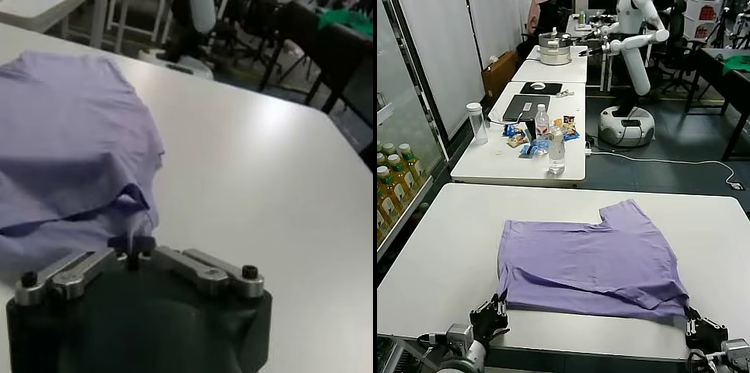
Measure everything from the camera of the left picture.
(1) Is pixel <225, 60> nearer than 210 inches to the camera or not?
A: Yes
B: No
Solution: A: Yes
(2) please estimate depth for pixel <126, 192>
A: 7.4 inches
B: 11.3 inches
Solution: B: 11.3 inches
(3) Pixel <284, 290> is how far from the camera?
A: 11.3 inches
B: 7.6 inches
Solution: A: 11.3 inches
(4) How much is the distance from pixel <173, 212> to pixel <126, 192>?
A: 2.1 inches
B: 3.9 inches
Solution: A: 2.1 inches
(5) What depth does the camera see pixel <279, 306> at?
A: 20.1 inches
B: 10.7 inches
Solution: B: 10.7 inches
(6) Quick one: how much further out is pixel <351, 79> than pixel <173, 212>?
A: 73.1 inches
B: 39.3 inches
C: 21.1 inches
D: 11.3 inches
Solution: A: 73.1 inches
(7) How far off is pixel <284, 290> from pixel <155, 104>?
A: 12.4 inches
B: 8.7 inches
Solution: A: 12.4 inches
